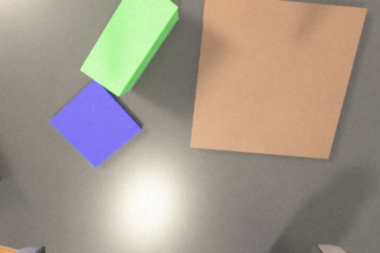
Q: Does the tile at (x=95, y=123) sit on the left-hand side of the gripper in this picture? Return a boolean.
A: True
Q: Hey, is the hand aimed at the block at (x=130, y=43) to within about 0.05 meters? Return a boolean.
A: False
Q: the depth at the tile at (x=95, y=123) in m?
A: About 0.172 meters
